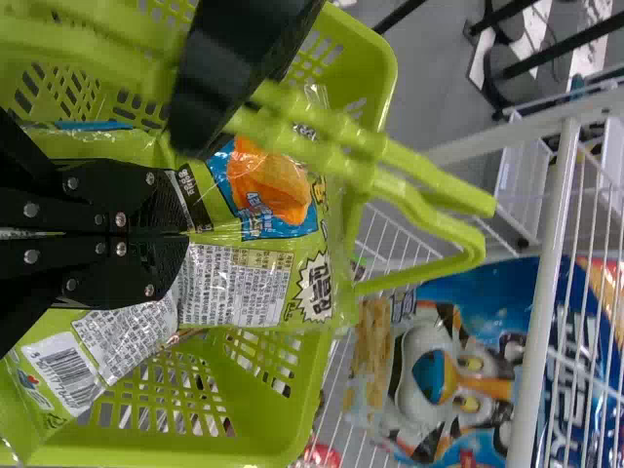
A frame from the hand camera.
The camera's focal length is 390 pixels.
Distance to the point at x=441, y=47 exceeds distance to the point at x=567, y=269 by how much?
141.1 cm.
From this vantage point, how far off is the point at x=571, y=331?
35.0 cm.
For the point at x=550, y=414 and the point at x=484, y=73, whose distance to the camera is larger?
The point at x=484, y=73.
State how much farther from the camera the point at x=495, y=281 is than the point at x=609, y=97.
13.1 cm.
